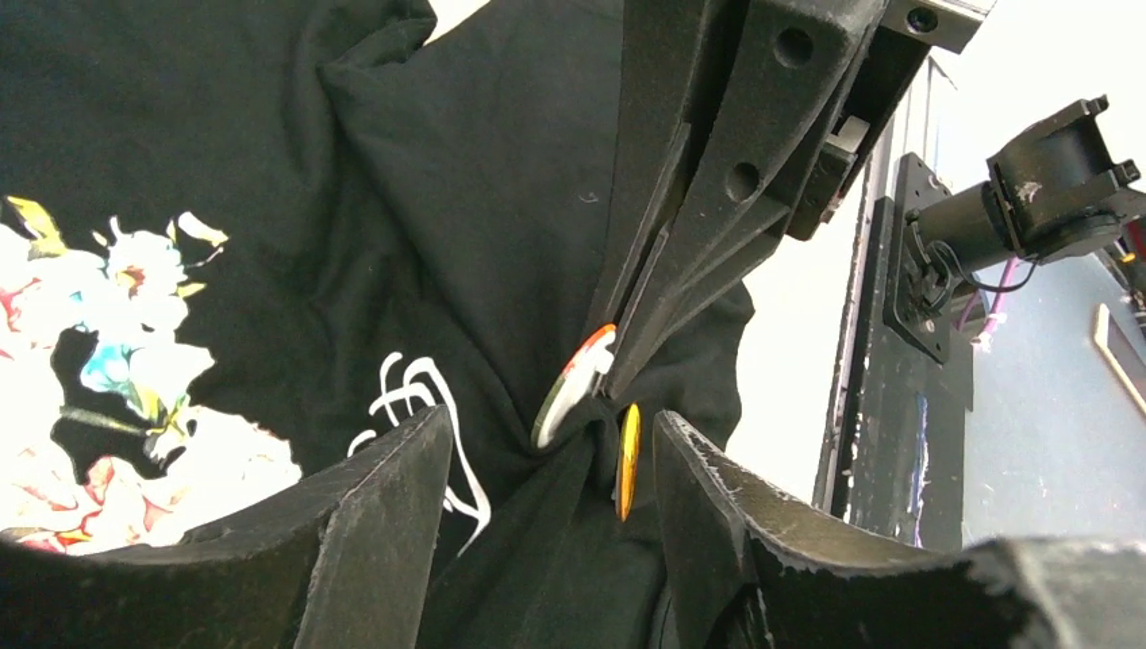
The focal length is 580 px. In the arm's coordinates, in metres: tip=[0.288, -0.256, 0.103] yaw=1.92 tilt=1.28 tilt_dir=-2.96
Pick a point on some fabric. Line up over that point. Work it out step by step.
Fabric: at (380, 168)
Going straight down, the gripper lands at: (536, 429)
Error right in the picture ≈ -0.042 m
Error up in the picture ≈ 0.111 m
Picture right, in the arm's axes = (cos(yaw), sin(yaw)) = (cos(1.92), sin(1.92)) = (-0.342, 0.940)
Picture up, in the arm's axes = (-sin(yaw), cos(yaw)) = (-0.940, -0.342)
Move = error right * picture right + error up * picture up = -0.042 * (-0.342, 0.940) + 0.111 * (-0.940, -0.342) = (-0.090, -0.077) m
Goal = tip + move = (0.288, -0.256) + (-0.090, -0.077) = (0.198, -0.333) m
Length of the move = sqrt((-0.090)^2 + (-0.077)^2) = 0.118 m
Lined up to begin with (within 0.02 m)? 0.118 >= 0.02, so no
